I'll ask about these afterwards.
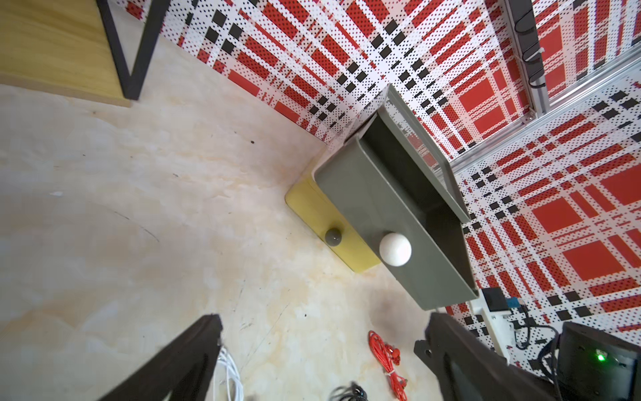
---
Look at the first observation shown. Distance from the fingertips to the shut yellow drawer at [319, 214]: 28.8 centimeters.
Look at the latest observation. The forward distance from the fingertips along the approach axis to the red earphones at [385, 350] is 16.6 centimeters.
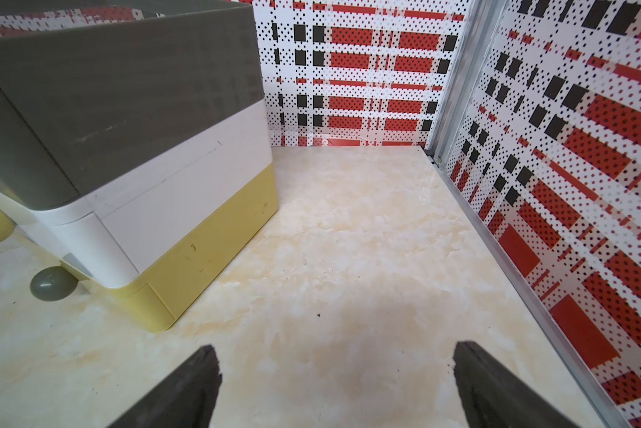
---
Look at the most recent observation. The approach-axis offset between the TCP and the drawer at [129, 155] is 9.7 centimeters.
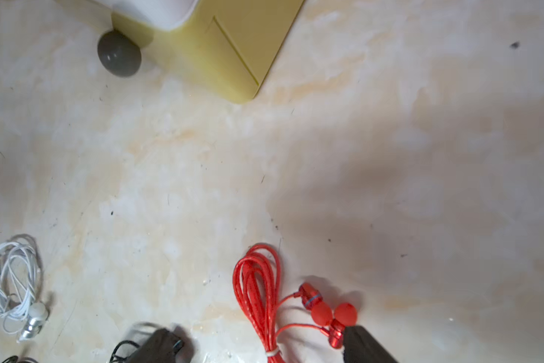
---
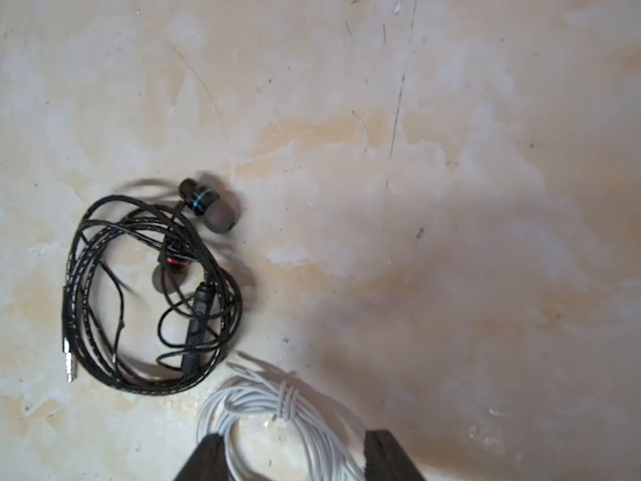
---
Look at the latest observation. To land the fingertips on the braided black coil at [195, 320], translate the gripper 3.8 centimeters to the left, 1.2 centimeters up and 4.6 centimeters forward.
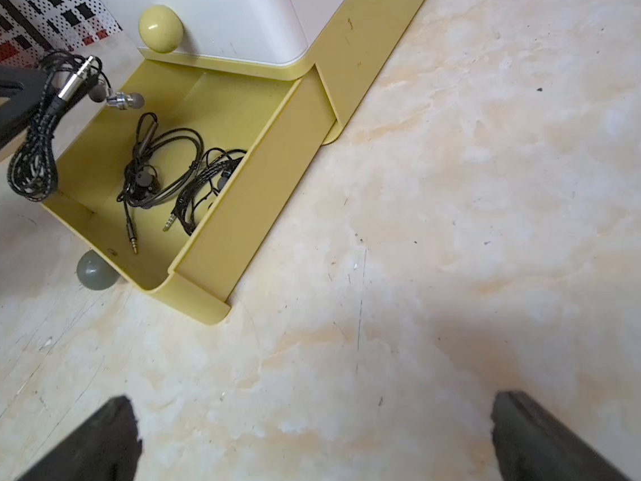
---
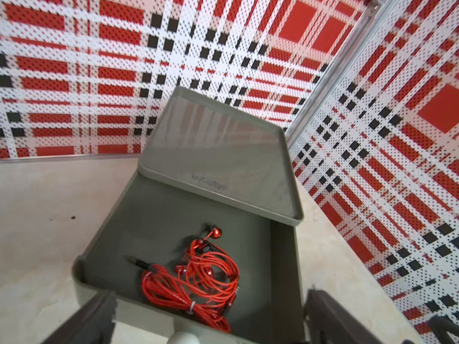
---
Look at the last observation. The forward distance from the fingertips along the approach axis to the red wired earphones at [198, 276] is 9.9 centimeters.
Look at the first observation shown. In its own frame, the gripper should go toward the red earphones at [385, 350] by 10.2 centimeters to the right and 29.4 centimeters down.
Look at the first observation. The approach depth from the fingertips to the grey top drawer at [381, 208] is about 12.0 centimeters.
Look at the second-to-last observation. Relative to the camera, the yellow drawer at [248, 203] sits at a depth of 24.5 centimeters.
